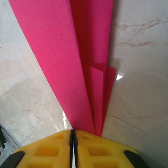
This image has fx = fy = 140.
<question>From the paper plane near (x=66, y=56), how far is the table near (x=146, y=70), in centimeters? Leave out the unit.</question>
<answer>3.7</answer>
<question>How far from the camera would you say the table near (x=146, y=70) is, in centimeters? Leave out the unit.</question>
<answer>5.0</answer>
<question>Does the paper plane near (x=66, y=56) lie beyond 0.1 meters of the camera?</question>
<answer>no</answer>
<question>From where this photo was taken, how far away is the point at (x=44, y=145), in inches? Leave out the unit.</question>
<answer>2.6</answer>
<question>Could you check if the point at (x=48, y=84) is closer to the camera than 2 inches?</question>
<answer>no</answer>
